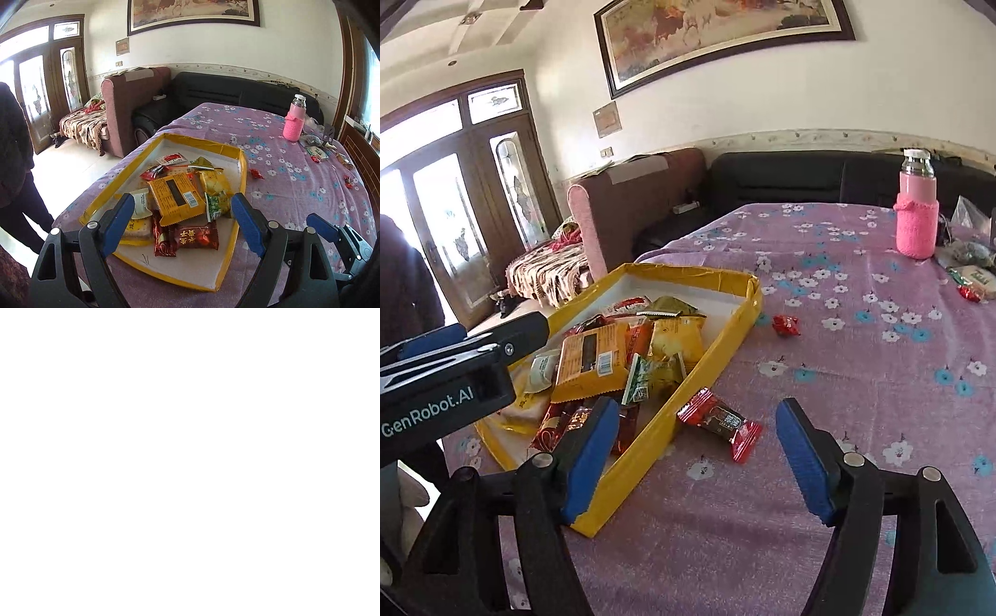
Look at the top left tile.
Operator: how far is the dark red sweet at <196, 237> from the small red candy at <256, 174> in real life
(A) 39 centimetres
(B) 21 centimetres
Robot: B
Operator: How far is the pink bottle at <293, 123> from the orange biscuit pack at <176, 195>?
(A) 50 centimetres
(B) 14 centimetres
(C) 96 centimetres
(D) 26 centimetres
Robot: A
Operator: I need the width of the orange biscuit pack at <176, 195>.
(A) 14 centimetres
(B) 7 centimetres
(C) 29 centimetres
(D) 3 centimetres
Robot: B
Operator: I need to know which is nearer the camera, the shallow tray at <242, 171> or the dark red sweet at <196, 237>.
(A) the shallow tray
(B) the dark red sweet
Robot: B
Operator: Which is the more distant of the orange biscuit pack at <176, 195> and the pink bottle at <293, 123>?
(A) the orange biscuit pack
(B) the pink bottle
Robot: B
